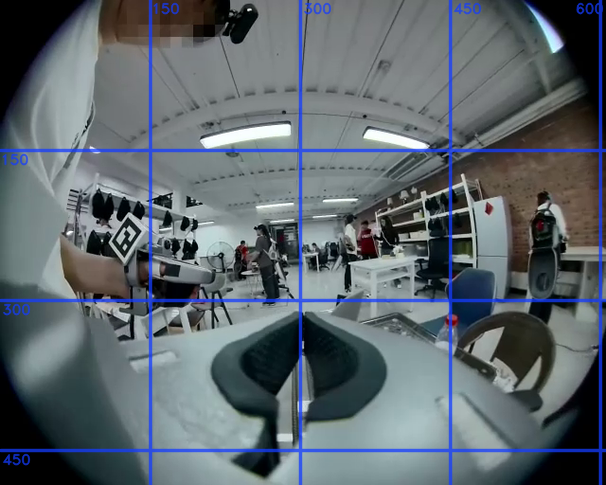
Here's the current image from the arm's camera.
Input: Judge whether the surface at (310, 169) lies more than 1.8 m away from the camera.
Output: Yes.
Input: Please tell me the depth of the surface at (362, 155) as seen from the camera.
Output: Roughly 2.65 m.
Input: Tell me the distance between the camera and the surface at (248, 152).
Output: Roughly 2.28 m.
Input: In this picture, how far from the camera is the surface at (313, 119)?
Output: Roughly 1.69 m.
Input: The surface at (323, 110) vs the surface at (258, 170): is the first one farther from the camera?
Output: No.
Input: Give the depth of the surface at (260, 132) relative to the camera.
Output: Roughly 1.43 m.
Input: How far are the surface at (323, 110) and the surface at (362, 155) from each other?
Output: Roughly 1.49 m.
